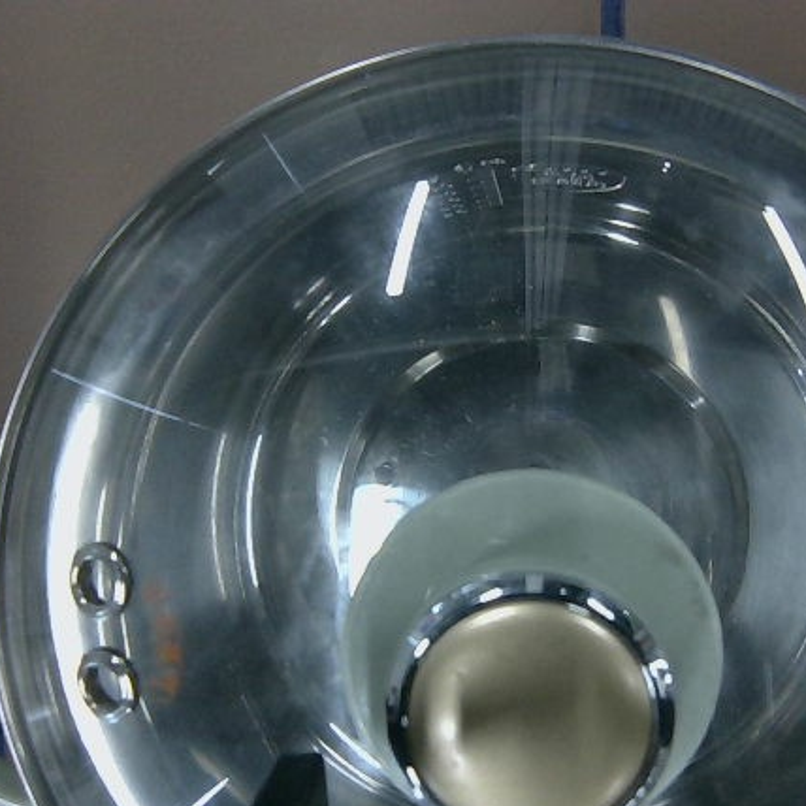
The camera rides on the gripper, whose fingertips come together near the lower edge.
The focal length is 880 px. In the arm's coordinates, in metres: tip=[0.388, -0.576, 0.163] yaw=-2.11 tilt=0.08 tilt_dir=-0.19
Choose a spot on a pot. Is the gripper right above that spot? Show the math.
Pot: pixel (541, 434)
Going straight down, the gripper lands at: (586, 767)
Error right in the picture ~ -0.008 m
Error up in the picture ~ 0.058 m
Picture right, in the arm's axes = (cos(yaw), sin(yaw)) = (cos(-2.11), sin(-2.11)) = (-0.513, -0.858)
Picture up, in the arm's axes = (-sin(yaw), cos(yaw)) = (0.858, -0.513)
Move = error right * picture right + error up * picture up = -0.008 * (-0.513, -0.858) + 0.058 * (0.858, -0.513) = (0.054, -0.023) m
Goal = tip + move = (0.388, -0.576) + (0.054, -0.023) = (0.442, -0.599) m
Distance to move = sqrt(0.054**2 + (-0.023)**2) = 0.059 m
Lined up (within 0.02 m)? 0.059 >= 0.02, so no
